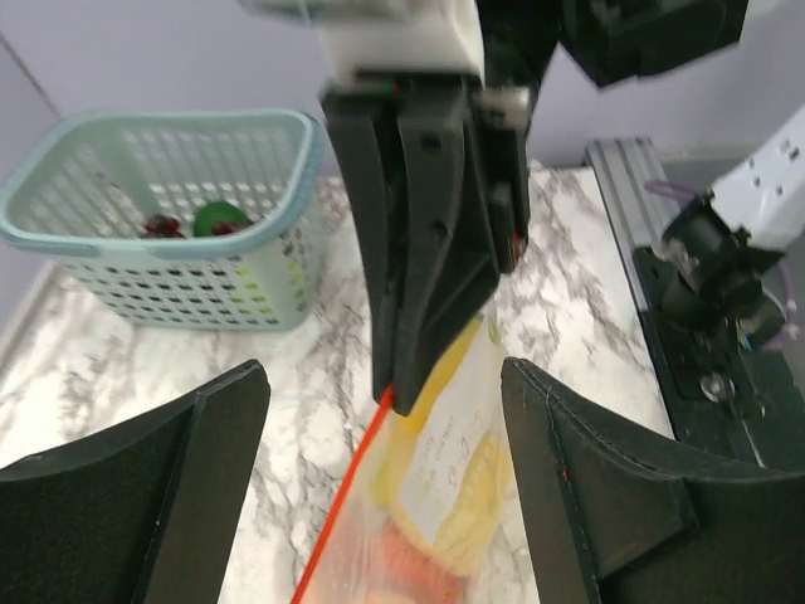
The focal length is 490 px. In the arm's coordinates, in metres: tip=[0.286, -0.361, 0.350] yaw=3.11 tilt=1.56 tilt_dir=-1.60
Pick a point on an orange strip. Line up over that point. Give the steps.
Orange strip: at (384, 405)
Going straight down, the gripper lands at: (434, 581)
Gap right in the image ≈ -0.008 m
Gap up in the image ≈ 0.020 m
Image right, in the arm's axes = (cos(yaw), sin(yaw)) = (cos(3.11), sin(3.11)) = (-1.000, 0.032)
Image up, in the arm's axes = (-sin(yaw), cos(yaw)) = (-0.032, -1.000)
Move = gap right * image right + gap up * image up = -0.008 * (-1.000, 0.032) + 0.020 * (-0.032, -1.000) = (0.007, -0.020) m
New position = tip + move = (0.286, -0.361) + (0.007, -0.020) = (0.293, -0.381) m
Length of the move = sqrt(0.007^2 + (-0.020)^2) = 0.021 m
Already lined up (within 0.02 m)? 0.021 >= 0.02, so no
